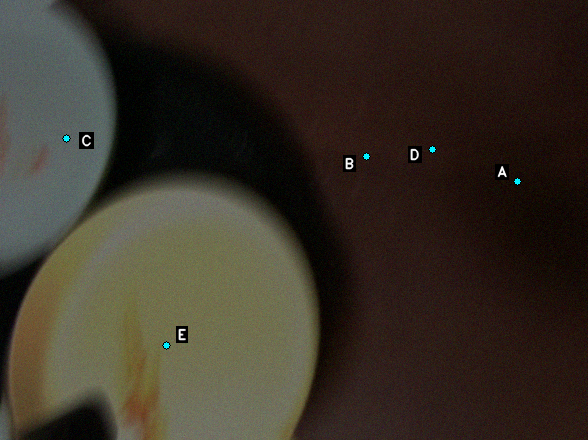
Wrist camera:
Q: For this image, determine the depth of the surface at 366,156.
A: Somewhere near 33.8 cm.
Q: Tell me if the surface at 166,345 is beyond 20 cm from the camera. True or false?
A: true
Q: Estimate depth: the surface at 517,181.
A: The camera is 31.1 cm from the surface at 517,181.
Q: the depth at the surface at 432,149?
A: About 32.9 cm.
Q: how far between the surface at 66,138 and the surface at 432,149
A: Estimated: 22.8 cm.
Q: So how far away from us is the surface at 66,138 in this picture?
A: Estimated at 36.9 cm.
